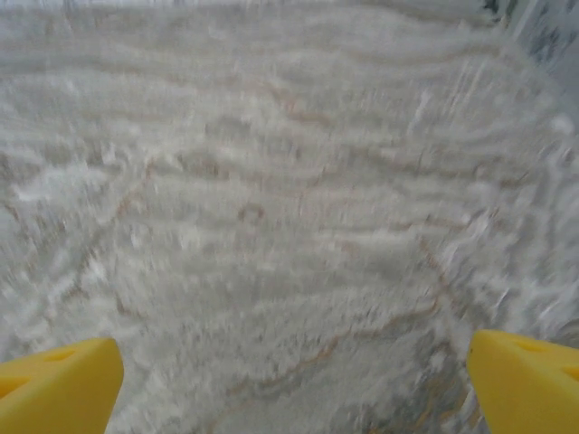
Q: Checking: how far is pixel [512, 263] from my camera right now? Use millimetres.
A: 187 mm
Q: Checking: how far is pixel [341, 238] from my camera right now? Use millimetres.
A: 195 mm
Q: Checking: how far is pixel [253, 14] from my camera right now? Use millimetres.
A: 338 mm
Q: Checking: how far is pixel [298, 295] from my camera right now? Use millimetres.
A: 176 mm
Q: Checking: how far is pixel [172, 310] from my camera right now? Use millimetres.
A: 170 mm
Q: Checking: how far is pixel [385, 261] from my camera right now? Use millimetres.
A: 187 mm
